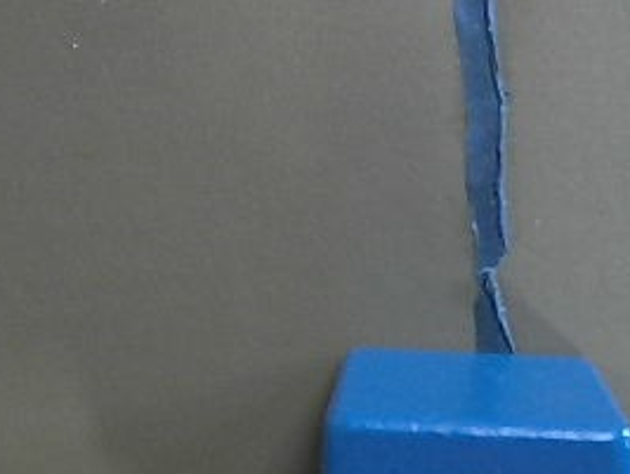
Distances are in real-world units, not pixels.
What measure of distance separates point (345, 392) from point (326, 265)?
0.039m

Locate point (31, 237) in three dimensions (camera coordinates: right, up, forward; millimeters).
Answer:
(-57, 0, 228)

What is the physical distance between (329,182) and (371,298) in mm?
25

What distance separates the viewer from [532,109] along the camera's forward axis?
21.6 cm

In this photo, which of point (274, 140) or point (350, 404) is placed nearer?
point (350, 404)

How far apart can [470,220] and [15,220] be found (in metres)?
0.092

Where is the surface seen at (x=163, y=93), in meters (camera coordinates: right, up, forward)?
(-0.030, 0.029, 0.222)

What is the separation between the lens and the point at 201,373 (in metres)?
0.229

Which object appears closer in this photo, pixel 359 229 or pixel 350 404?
pixel 350 404

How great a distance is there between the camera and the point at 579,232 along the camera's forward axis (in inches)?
8.60

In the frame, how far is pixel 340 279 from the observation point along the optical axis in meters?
0.224

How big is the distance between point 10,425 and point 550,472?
0.380 ft

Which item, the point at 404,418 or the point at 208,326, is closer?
the point at 404,418

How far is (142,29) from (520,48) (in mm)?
76

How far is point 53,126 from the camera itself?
0.225 m

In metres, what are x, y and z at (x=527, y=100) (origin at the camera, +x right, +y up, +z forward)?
(0.043, 0.027, 0.216)

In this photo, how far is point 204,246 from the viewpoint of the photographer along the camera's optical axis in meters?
0.226

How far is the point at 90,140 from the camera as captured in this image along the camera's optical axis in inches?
8.85

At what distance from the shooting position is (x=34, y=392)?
0.764ft

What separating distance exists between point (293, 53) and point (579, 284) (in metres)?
0.074

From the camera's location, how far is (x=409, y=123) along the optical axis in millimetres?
218
